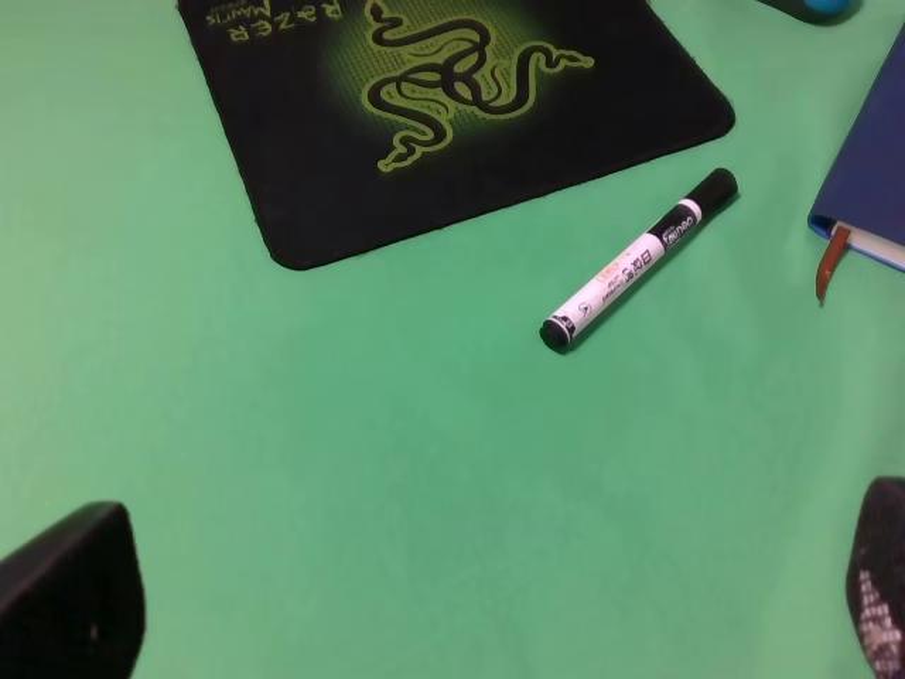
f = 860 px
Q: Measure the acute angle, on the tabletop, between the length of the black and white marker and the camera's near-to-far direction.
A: About 43 degrees.
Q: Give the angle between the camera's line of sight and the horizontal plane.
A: About 58 degrees.
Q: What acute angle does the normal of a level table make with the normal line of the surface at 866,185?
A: About 2 degrees.
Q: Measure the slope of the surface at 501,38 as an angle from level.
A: About 1 degree.
